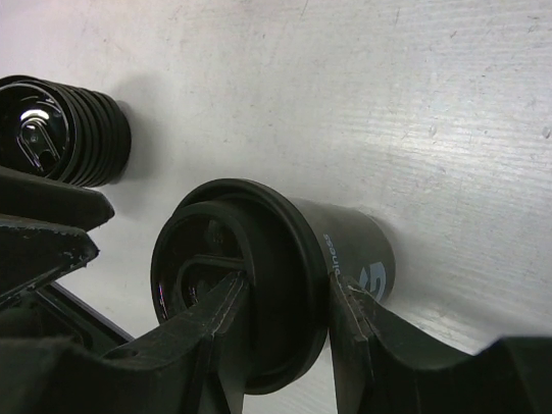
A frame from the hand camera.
sensor-to-pixel column 482, row 126 distance - 19.9 centimeters
Distance (pixel column 430, row 246, pixel column 482, row 126) - 6.7 centimeters
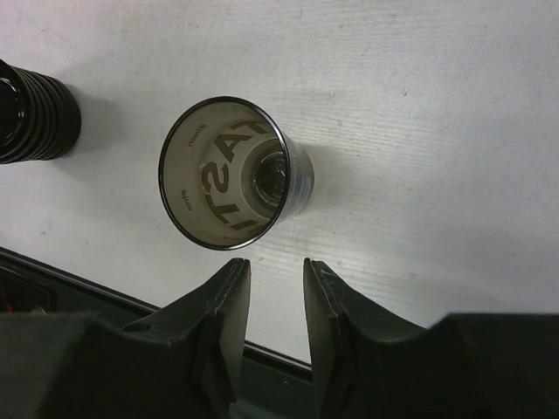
sensor-to-pixel column 352, row 354 distance - 6.8 centimeters
Distance (pixel column 552, row 291, pixel column 344, row 285) - 18.9 centimeters
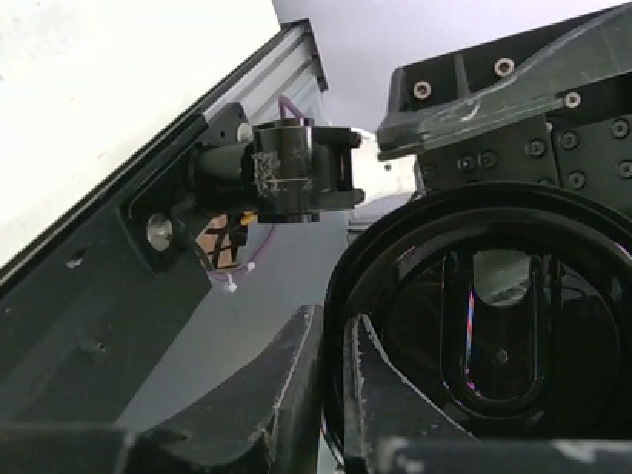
sensor-to-pixel column 116, row 339 distance - 46.2 centimeters
Distance (pixel column 303, row 347, pixel column 478, row 65) - 14.5 centimeters
